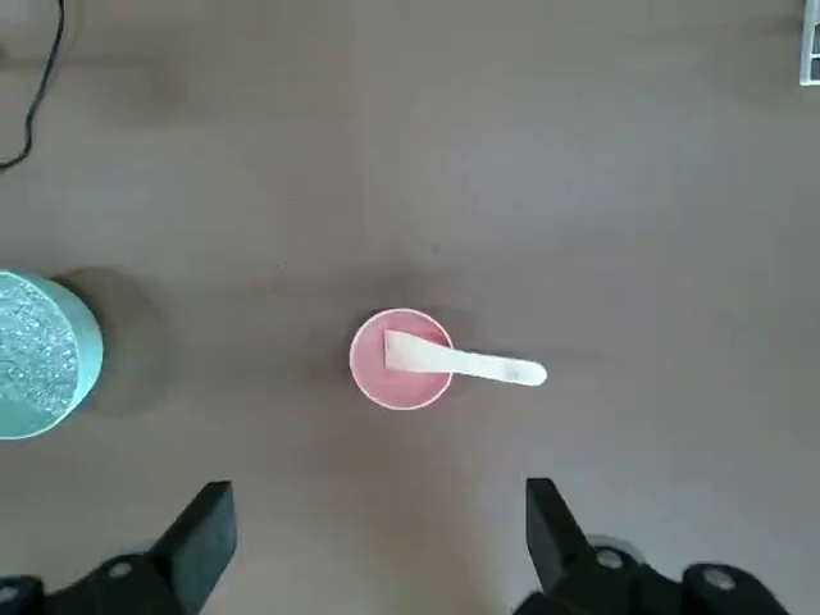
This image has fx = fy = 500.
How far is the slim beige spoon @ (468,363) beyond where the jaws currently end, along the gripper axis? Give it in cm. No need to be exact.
Roughly 39cm ahead of the tips.
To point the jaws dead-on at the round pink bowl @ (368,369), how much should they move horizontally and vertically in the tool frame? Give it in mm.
The in-plane displacement from the gripper axis to the round pink bowl @ (368,369) amounts to 44mm to the left and 66mm down.
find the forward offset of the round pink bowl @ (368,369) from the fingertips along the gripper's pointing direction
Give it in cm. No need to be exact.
Looks like 43cm.
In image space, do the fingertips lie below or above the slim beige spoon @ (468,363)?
In the frame, the fingertips are below the slim beige spoon @ (468,363).
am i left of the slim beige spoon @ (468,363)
Yes
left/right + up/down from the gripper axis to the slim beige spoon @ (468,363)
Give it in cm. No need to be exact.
The gripper should go 7cm to the right and 5cm down.
